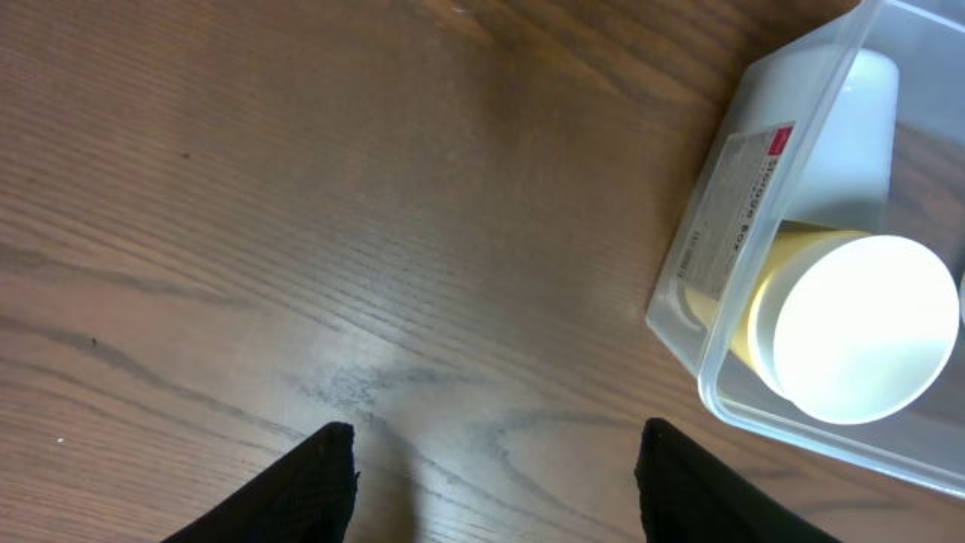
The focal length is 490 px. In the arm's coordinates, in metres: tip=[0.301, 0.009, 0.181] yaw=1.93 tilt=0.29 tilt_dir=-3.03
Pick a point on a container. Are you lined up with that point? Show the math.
Container: at (906, 445)
Going straight down, the gripper lands at: (459, 273)
Offset right in the image ≈ 0.218 m
Offset up in the image ≈ -0.072 m
Image right, in the arm's axes = (cos(yaw), sin(yaw)) = (cos(1.93), sin(1.93)) = (-0.352, 0.936)
Image up, in the arm's axes = (-sin(yaw), cos(yaw)) = (-0.936, -0.352)
Move = offset right × image right + offset up × image up = 0.218 × (-0.352, 0.936) + (-0.072) × (-0.936, -0.352) = (-0.009, 0.229) m
Target = tip + move = (0.301, 0.009) + (-0.009, 0.229) = (0.292, 0.238) m
Distance to move = √((-0.009)² + 0.229²) = 0.229 m
Lined up (within 0.02 m)? 0.229 ≥ 0.02, so no
